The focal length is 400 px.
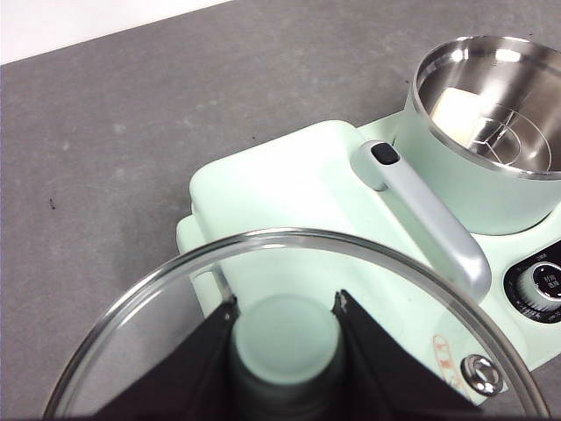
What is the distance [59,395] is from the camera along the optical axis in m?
0.13

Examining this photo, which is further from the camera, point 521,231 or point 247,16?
point 247,16

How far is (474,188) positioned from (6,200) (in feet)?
1.52

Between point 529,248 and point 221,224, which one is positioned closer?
point 221,224

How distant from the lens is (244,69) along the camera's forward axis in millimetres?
553

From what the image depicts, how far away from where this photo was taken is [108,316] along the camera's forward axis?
14.5cm

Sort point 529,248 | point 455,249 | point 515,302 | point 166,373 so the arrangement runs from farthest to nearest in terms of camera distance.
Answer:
point 529,248 > point 515,302 > point 455,249 > point 166,373

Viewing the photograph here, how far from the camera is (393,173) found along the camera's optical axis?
0.957 ft

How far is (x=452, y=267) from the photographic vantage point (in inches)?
10.22

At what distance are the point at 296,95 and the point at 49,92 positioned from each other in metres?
0.33

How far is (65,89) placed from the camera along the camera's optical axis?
530 mm

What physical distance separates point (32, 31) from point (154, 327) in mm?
571

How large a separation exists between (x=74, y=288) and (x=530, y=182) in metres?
0.39

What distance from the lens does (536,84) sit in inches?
14.01

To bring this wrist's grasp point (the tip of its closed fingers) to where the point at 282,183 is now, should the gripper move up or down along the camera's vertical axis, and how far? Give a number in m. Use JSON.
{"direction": "up", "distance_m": 0.053}

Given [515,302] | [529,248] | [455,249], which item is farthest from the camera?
[529,248]

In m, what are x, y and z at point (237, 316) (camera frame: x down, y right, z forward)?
(0.027, -0.013, 0.103)

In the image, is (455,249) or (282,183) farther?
(282,183)

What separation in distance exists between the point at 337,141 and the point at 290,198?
0.07 meters

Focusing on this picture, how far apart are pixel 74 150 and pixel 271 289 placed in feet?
1.28

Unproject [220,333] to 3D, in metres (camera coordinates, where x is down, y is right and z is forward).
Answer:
(0.029, -0.016, 0.093)

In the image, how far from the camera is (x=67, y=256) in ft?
1.30

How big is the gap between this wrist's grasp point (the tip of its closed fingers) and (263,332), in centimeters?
3.0

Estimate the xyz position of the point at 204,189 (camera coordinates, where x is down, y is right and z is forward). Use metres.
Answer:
(-0.018, -0.069, 0.331)

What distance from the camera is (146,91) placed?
52.8 centimetres

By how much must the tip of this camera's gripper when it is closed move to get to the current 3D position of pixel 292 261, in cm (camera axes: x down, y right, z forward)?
(-0.5, 0.2, 6.9)

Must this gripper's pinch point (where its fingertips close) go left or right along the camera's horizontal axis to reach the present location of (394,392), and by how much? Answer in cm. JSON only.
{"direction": "right", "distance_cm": 1.8}
